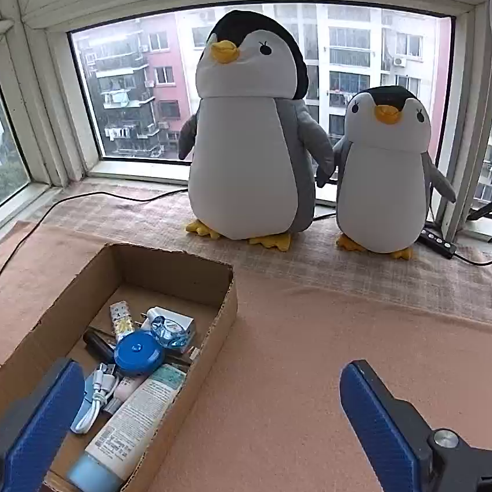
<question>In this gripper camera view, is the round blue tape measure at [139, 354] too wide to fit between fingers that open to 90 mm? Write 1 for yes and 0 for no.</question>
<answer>0</answer>
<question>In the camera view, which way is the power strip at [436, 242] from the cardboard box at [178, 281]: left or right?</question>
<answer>Right.</answer>
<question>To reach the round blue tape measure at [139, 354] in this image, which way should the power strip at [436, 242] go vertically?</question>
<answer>Down.</answer>
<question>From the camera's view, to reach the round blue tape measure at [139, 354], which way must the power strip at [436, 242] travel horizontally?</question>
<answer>Left.</answer>
